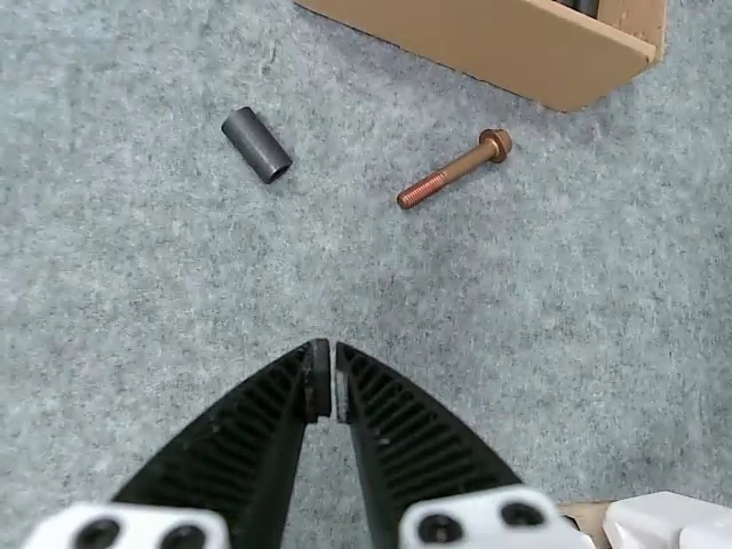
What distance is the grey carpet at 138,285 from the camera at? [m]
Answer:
Around 0.225 meters.
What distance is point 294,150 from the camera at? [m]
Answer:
Around 0.253 meters.
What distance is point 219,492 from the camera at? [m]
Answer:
Around 0.083 meters.
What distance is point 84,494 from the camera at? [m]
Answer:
Around 0.208 meters.
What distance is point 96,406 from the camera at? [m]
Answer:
Around 0.214 meters.
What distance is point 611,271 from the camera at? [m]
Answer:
Around 0.293 meters.
